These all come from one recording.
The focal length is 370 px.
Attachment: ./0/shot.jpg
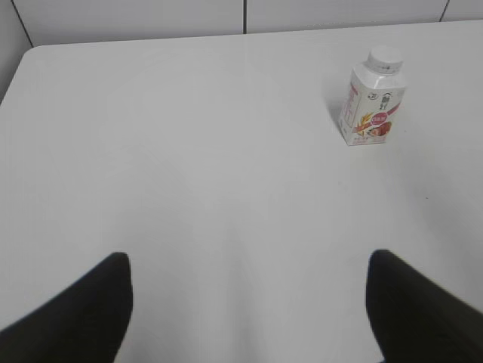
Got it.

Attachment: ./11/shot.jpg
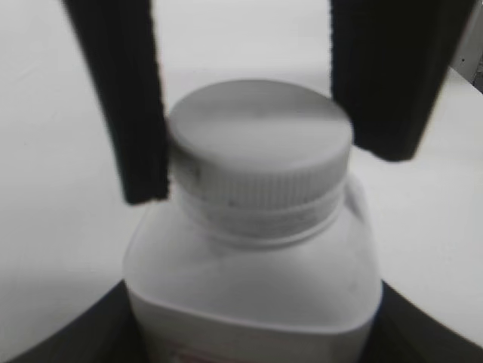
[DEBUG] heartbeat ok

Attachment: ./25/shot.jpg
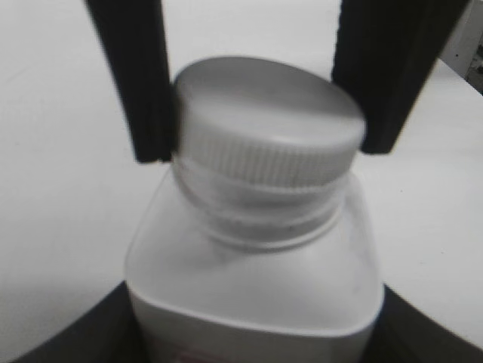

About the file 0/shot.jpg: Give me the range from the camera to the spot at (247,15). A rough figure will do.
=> around 67 cm
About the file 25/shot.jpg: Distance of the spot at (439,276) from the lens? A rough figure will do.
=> around 17 cm
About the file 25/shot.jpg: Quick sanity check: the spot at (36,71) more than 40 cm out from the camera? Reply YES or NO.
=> NO
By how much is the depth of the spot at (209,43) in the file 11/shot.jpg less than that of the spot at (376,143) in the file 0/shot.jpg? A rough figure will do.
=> 11 cm
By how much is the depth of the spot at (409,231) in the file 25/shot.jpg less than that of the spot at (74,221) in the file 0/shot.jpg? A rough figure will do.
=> 23 cm
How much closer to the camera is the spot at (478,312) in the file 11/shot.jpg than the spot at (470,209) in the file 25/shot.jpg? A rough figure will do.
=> 4 cm
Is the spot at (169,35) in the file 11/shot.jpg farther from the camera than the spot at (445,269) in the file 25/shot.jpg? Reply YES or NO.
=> YES
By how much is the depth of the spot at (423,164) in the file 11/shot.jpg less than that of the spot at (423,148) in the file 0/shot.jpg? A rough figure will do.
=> 24 cm
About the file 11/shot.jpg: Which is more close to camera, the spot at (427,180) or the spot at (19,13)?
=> the spot at (427,180)
